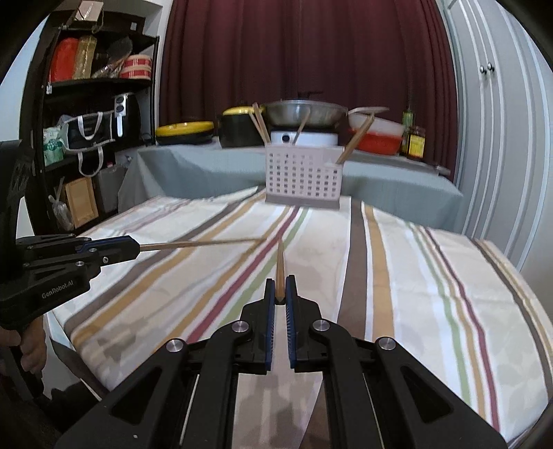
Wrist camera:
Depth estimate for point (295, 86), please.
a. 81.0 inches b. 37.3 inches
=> b
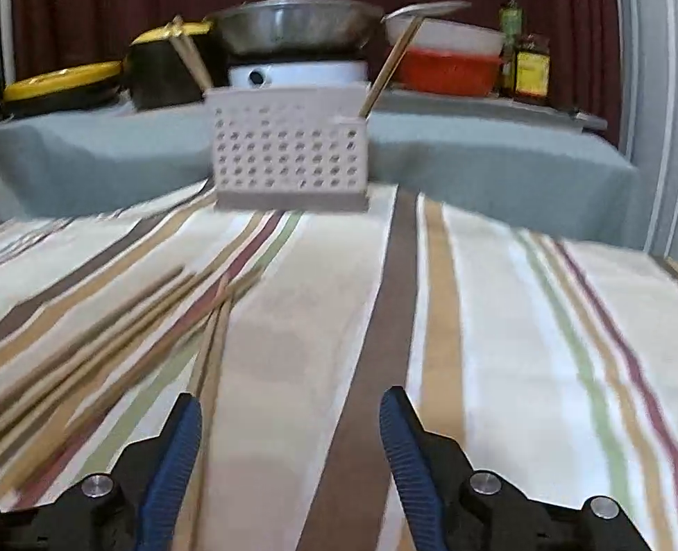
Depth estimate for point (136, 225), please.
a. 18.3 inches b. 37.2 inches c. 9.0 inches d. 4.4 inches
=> a
